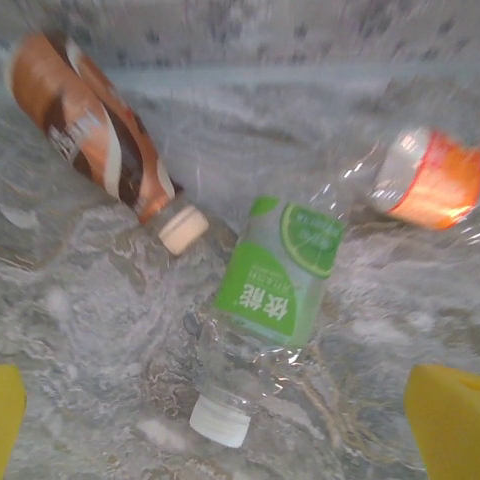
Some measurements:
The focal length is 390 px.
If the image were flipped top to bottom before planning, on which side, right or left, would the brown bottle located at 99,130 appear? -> Left
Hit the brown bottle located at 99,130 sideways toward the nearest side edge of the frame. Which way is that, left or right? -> Left
